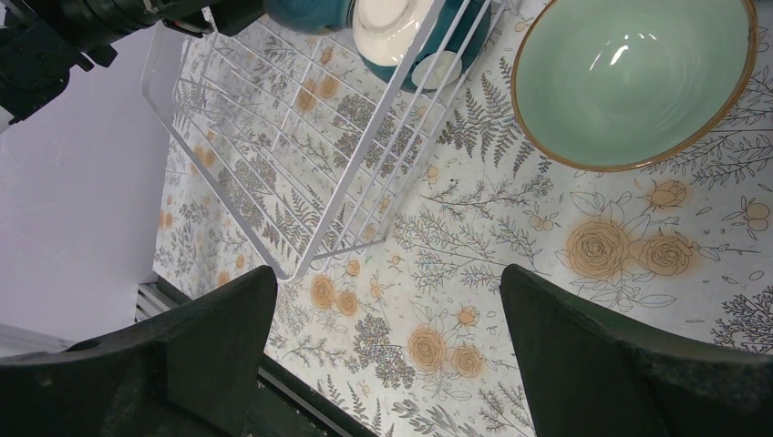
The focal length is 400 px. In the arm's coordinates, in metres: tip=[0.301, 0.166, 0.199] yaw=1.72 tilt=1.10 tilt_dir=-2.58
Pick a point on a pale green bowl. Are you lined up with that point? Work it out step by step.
Pale green bowl: at (632, 68)
Where the gripper would land if it went straight down: (549, 260)
Error right in the picture ≈ 0.063 m
Error up in the picture ≈ 0.129 m
Picture right, in the arm's axes = (cos(yaw), sin(yaw)) = (cos(1.72), sin(1.72)) = (-0.149, 0.989)
Picture up, in the arm's axes = (-sin(yaw), cos(yaw)) = (-0.989, -0.149)
Move = error right × picture right + error up × picture up = 0.063 × (-0.149, 0.989) + 0.129 × (-0.989, -0.149) = (-0.137, 0.043) m
Goal = tip + move = (0.301, 0.166) + (-0.137, 0.043) = (0.164, 0.209) m
Length of the move = √((-0.137)² + 0.043²) = 0.144 m
Lined up (within 0.02 m)? 0.144 ≥ 0.02, so no
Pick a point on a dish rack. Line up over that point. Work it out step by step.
Dish rack: at (304, 137)
Where the gripper would land if it went straight down: (549, 260)
Error right in the picture ≈ -0.283 m
Error up in the picture ≈ 0.150 m
Picture right, in the arm's axes = (cos(yaw), sin(yaw)) = (cos(1.72), sin(1.72)) = (-0.149, 0.989)
Picture up, in the arm's axes = (-sin(yaw), cos(yaw)) = (-0.989, -0.149)
Move = error right × picture right + error up × picture up = -0.283 × (-0.149, 0.989) + 0.150 × (-0.989, -0.149) = (-0.106, -0.302) m
Goal = tip + move = (0.301, 0.166) + (-0.106, -0.302) = (0.195, -0.136) m
Length of the move = √((-0.106)² + (-0.302)²) = 0.320 m
Lined up before the move (within 0.02 m)? 0.320 ≥ 0.02, so no
